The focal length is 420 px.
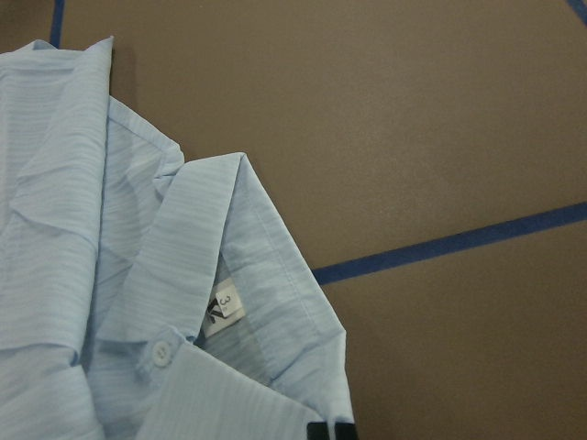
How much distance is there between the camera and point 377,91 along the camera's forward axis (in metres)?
0.290

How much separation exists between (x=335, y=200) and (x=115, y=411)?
16.5 cm

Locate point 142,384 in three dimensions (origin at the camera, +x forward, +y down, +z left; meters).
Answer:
(0.220, 0.086, 0.079)

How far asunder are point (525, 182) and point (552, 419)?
0.124 metres

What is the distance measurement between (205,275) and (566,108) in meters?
0.241

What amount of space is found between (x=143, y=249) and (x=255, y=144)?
9.9 cm

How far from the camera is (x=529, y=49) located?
288 mm

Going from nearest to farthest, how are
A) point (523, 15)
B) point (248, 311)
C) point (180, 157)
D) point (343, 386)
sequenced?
point (343, 386), point (248, 311), point (180, 157), point (523, 15)

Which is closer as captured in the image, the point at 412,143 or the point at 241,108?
the point at 412,143

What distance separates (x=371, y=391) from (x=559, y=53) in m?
0.252

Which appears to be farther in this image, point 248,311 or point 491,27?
point 491,27

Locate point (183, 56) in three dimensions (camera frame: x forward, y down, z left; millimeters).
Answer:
(334, -128, 87)

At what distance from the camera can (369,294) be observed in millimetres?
226

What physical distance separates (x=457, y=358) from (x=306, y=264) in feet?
0.286

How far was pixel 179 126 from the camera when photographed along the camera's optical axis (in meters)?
0.301

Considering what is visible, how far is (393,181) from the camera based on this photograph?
256 millimetres

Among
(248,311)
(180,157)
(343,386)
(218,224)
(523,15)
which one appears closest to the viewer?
(343,386)

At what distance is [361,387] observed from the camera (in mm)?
206

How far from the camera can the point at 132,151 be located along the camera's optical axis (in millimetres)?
294

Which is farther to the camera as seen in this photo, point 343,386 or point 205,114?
point 205,114

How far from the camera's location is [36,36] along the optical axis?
1.224ft

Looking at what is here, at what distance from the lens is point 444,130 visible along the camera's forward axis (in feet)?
0.878

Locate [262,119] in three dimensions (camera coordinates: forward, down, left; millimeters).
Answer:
(293, -69, 22)
